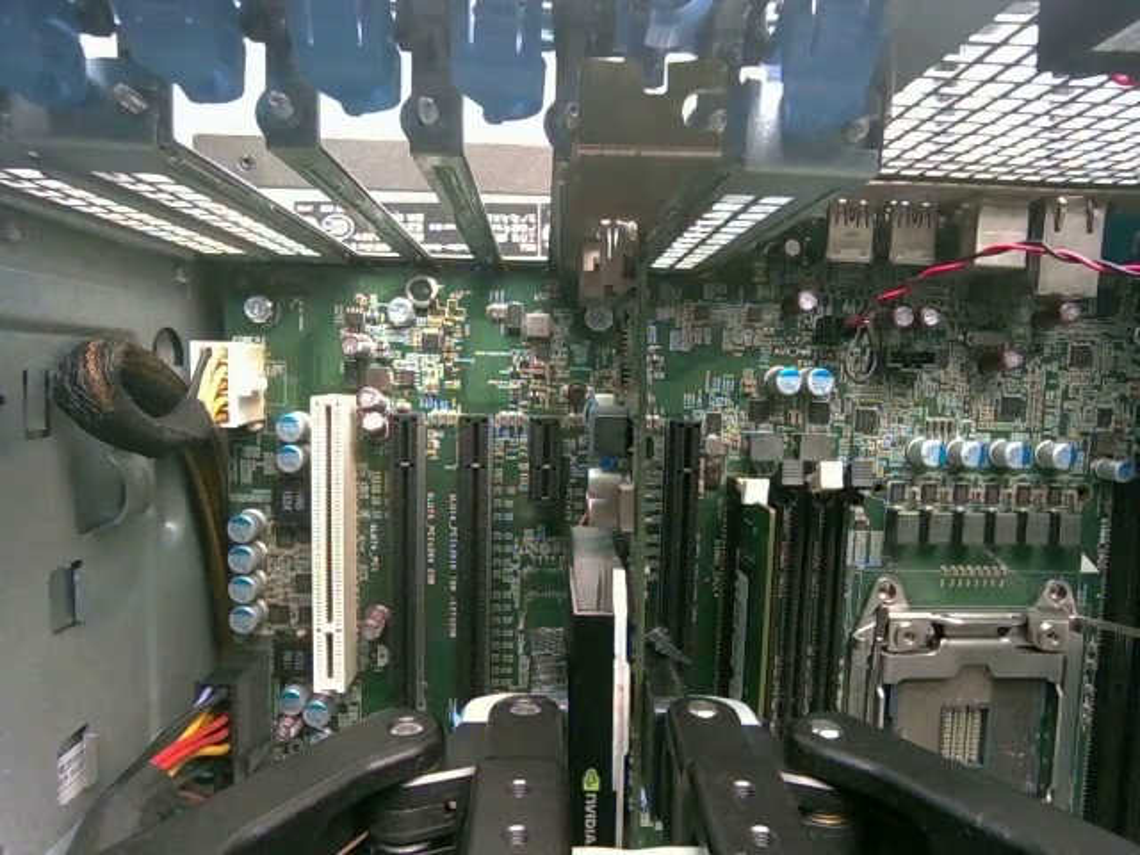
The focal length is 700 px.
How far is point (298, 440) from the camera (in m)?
0.20
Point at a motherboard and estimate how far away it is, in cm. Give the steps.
Position in the image: (857, 521)
Edge pixels: (231, 562), (1106, 516)
Size in the image = sqrt((1106 - 231)**2 + (562 - 516)**2) = 876 px
Real size ~ 27.0 cm
Distance = focal length * real size / size in the image = 700 * 27.0 / 876 = 21.6 cm
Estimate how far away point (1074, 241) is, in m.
0.18
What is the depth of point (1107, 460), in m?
0.21
